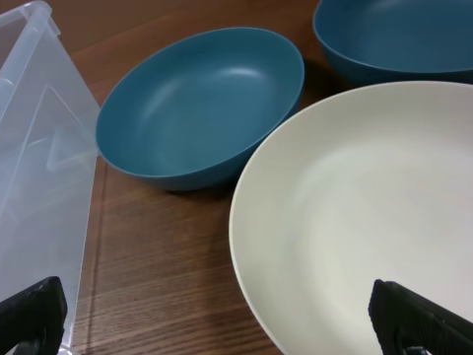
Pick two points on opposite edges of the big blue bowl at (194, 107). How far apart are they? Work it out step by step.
True size ≈ 19.1 cm
Opposite edges: (136, 175), (265, 30)
Size in pixels = √((265 - 136)² + (175 - 30)²) = 194 px
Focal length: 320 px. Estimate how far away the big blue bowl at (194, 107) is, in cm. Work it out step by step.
Depth = focal length · true size / size in pixels = 320 · 19.1 / 194 = 31.5 cm
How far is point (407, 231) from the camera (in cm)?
20.7
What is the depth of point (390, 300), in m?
0.09
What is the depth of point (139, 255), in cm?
26.1
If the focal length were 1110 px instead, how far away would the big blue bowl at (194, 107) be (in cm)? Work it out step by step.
Depth = focal length · true size / size in pixels = 1110 · 19.1 / 194 = 109.3 cm
